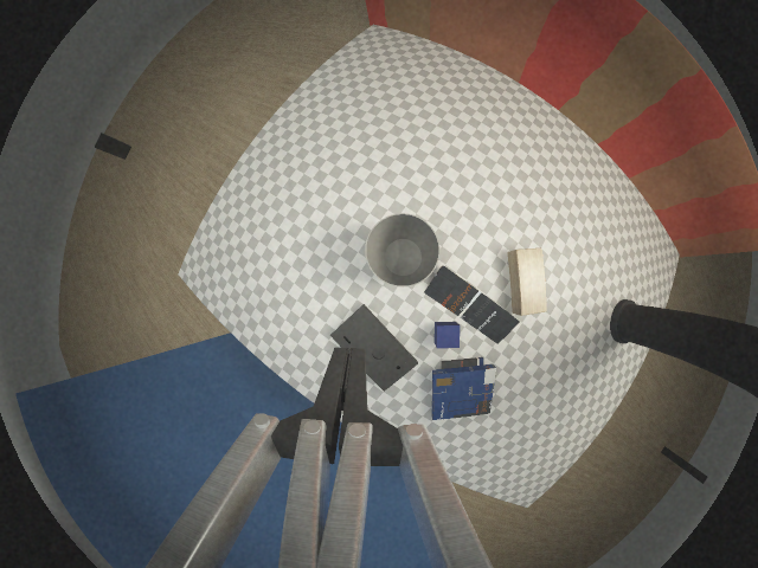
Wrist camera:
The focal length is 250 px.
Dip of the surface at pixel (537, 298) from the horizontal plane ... 0°
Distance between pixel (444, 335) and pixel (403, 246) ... 15 centimetres
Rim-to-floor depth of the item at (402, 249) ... 9 centimetres
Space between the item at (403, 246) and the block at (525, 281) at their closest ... 13 centimetres
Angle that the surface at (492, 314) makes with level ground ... 26°
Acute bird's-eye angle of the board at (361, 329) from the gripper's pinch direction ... 46°
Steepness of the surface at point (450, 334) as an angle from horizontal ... 0°
